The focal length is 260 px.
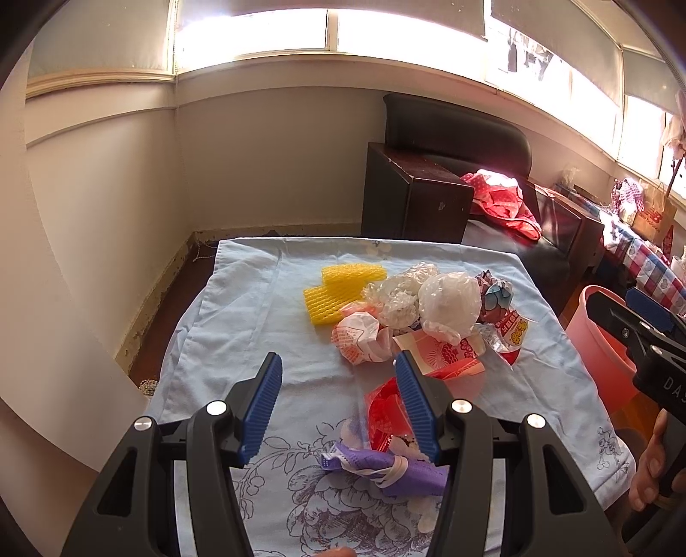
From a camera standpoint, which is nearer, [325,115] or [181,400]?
[181,400]

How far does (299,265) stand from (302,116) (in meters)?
0.989

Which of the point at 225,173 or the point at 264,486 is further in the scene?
the point at 225,173

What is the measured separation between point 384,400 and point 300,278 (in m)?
0.236

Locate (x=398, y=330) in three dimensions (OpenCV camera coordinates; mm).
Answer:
(53, 35, 235)

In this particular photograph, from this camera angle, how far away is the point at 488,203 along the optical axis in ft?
2.904

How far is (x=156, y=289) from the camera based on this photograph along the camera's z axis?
948mm

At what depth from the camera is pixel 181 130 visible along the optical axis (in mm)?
938

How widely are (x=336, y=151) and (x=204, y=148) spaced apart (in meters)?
0.651

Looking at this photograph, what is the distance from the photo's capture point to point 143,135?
0.707 metres

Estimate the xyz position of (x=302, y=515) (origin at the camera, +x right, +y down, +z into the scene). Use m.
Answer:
(-0.027, 0.160, 0.136)

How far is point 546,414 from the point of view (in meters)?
0.191

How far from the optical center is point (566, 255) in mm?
747

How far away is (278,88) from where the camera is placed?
35.41 inches

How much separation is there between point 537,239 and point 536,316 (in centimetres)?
70.4

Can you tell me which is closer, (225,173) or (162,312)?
(162,312)

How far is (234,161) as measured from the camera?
1.103 meters

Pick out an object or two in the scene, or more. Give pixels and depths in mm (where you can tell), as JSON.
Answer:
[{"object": "red snack packet", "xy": [386, 411], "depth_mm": 150}, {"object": "light blue cloth", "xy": [257, 309], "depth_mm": 306}, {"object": "crumpled white-and-orange wrapper", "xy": [358, 339], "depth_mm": 227}, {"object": "paper bag", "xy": [656, 214]}, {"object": "purple wrapper", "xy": [384, 464], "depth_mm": 144}]
